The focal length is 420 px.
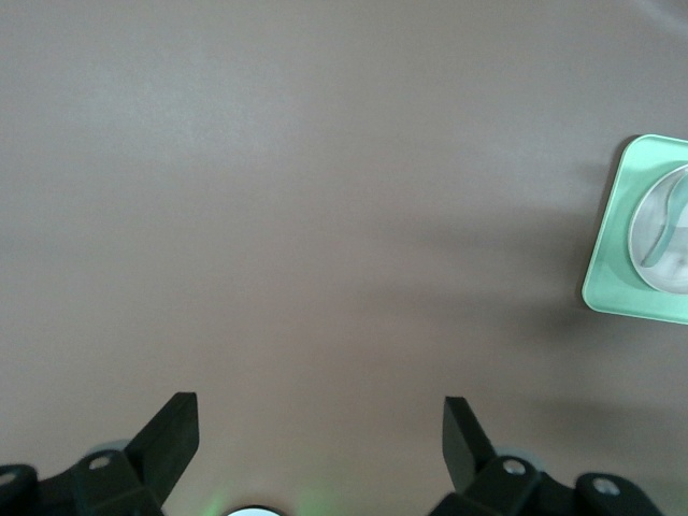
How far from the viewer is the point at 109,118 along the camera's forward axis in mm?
552

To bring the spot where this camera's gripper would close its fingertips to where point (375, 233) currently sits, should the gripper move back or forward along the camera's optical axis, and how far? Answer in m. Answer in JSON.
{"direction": "forward", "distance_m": 0.437}

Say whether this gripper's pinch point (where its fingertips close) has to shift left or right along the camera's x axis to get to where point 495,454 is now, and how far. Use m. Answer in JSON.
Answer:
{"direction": "right", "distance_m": 0.052}

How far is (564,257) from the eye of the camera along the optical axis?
2.047 ft

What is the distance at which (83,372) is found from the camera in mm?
627

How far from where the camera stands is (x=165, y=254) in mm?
594

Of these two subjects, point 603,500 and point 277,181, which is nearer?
point 603,500

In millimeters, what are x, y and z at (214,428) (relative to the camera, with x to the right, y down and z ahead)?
(-211, 263, 657)

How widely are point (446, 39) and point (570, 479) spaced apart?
2.398 ft

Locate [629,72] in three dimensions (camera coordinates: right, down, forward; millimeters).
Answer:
(390, -263, 571)

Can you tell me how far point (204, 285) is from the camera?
607mm

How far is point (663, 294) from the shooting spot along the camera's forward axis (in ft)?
2.100

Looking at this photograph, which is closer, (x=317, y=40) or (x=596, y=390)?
(x=317, y=40)

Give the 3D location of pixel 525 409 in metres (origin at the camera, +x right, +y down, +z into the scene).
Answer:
(0.290, 0.238, 0.674)

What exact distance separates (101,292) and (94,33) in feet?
1.137

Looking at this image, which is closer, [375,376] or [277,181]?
[277,181]

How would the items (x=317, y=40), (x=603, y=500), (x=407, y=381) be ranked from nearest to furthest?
(x=603, y=500)
(x=317, y=40)
(x=407, y=381)

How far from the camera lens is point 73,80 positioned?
539 millimetres

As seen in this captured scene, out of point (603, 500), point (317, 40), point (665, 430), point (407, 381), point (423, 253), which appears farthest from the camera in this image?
point (665, 430)

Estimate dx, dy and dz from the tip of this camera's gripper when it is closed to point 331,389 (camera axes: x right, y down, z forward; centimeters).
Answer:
(-1.4, 13.6, 48.7)

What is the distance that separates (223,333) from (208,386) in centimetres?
9.1

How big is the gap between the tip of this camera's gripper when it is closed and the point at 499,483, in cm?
8.0

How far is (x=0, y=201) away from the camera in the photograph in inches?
22.36

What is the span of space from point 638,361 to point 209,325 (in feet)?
2.233

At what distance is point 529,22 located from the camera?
1.807 ft

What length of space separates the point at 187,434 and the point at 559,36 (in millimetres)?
648

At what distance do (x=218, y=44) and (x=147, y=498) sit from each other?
0.575 metres
